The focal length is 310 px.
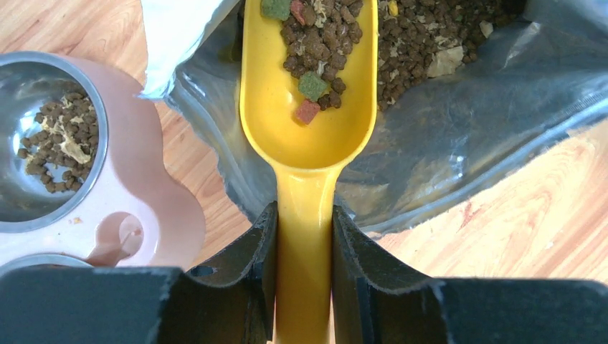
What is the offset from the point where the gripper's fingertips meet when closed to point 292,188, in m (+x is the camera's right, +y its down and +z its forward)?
(-0.005, -0.012, -0.028)

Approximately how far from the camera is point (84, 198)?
0.721 ft

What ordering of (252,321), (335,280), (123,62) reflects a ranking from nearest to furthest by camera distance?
(252,321) < (335,280) < (123,62)

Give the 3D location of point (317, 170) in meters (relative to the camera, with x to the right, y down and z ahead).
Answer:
(0.003, -0.002, 0.121)

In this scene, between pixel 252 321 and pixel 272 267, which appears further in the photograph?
pixel 272 267

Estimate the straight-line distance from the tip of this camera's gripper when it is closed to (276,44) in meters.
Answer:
0.08

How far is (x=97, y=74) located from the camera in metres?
0.24

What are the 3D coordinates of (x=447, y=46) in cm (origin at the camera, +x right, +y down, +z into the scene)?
(10.1, -9.4, 22.6)

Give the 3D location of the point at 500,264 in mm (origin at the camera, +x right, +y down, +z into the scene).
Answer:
(159, 74, 256)

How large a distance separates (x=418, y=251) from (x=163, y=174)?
0.23 metres

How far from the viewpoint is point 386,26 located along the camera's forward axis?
22.9cm

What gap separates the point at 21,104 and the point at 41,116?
1.5 centimetres

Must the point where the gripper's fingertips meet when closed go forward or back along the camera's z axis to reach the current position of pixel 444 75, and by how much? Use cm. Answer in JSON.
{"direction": "forward", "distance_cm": 7.1}

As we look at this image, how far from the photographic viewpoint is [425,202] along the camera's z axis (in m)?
0.15

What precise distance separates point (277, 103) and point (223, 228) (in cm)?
15.5

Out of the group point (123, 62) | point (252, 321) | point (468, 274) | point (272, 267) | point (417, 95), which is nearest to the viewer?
point (252, 321)

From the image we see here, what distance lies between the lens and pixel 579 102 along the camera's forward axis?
0.377ft

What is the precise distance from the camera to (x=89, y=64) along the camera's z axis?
248 mm

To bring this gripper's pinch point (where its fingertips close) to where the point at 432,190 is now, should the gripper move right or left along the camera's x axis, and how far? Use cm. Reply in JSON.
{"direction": "right", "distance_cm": 6.1}

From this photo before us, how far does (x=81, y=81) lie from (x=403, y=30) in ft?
0.79

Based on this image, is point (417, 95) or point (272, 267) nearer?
point (272, 267)

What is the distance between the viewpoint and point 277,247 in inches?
4.52

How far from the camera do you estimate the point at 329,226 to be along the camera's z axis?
0.12 meters

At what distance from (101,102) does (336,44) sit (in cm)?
18.1

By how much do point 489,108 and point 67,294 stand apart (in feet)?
0.56

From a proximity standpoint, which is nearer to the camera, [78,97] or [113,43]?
[78,97]

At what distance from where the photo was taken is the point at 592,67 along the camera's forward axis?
0.12m
